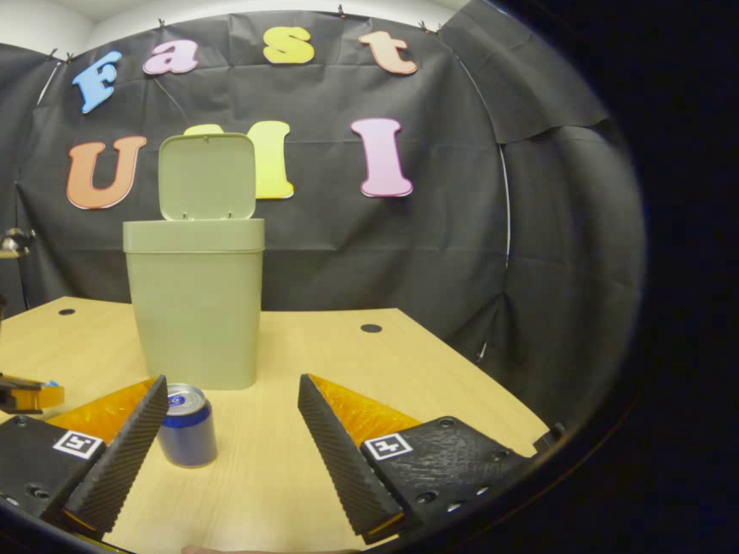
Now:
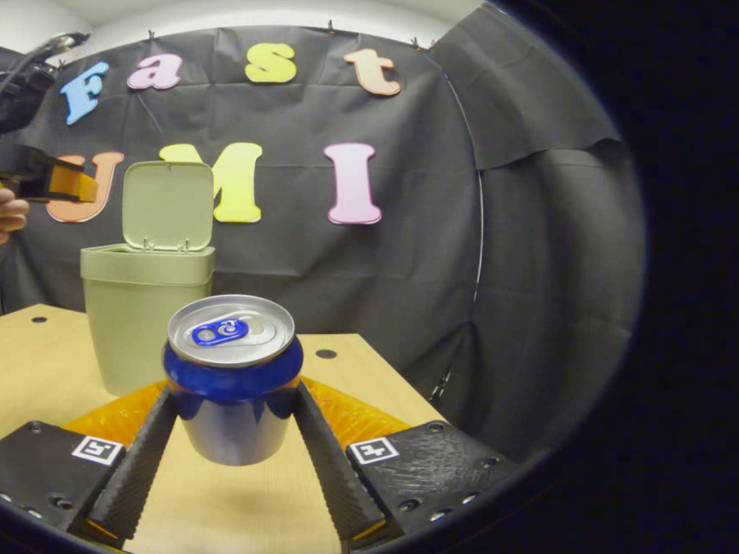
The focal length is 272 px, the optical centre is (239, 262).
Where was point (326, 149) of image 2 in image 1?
[353, 125]
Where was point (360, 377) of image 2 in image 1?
[408, 350]
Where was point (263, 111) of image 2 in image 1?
[286, 90]
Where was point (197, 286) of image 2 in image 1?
[255, 253]
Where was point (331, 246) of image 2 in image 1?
[365, 220]
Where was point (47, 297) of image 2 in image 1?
[73, 288]
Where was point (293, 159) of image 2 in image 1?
[321, 136]
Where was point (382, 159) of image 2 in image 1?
[408, 134]
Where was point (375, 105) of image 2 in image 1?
[395, 83]
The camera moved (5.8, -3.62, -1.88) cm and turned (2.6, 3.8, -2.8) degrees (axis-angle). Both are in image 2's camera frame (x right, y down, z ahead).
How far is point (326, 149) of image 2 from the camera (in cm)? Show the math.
Match in image 1: (353, 125)
Lens distortion: too large to triangulate
Depth by eye ~ 76.4 cm
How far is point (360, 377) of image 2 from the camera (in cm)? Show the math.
Match in image 1: (408, 350)
Lens distortion: too large to triangulate
Depth by eye ~ 49.3 cm
